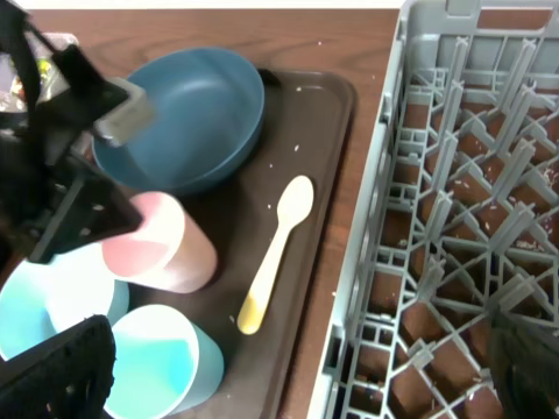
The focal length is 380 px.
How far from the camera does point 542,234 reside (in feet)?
1.005

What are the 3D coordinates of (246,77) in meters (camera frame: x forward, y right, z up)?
(0.434, -0.038, 0.152)

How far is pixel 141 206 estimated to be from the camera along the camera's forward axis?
32.0 centimetres

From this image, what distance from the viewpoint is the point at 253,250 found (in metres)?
0.375

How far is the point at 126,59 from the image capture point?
0.561 metres

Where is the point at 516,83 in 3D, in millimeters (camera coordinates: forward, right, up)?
(366, 237, 126)

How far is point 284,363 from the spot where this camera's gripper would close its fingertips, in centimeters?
24.0

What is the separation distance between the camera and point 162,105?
1.574 ft

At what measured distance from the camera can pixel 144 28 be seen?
0.589 metres

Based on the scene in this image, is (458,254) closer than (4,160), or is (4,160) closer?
(4,160)

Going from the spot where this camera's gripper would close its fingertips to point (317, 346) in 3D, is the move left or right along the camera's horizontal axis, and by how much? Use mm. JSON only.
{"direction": "right", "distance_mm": 29}

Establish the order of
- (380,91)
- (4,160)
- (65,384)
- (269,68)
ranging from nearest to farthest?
(65,384) < (4,160) < (380,91) < (269,68)

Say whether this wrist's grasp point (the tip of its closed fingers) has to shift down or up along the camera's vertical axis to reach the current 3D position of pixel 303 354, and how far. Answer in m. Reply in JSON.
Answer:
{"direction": "down", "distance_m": 0.088}

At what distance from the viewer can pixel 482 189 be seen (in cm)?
34.6

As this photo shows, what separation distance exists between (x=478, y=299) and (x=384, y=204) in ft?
0.359

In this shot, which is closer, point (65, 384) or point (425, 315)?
point (65, 384)

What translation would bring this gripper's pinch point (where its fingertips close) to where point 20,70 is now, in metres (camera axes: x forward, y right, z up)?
(0.105, -0.138, 0.107)

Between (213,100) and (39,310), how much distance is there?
0.972ft

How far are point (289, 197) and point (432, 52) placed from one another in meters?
0.219

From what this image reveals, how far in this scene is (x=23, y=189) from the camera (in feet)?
0.752

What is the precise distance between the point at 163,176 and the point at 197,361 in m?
0.241

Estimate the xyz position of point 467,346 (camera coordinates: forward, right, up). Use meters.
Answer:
(0.292, 0.149, -0.108)

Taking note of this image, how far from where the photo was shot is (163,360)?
0.329 metres

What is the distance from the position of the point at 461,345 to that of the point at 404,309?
0.162ft

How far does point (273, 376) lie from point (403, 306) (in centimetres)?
12.3

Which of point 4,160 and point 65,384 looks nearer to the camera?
point 65,384

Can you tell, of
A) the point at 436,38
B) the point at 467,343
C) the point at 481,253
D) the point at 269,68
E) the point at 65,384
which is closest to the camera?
the point at 65,384
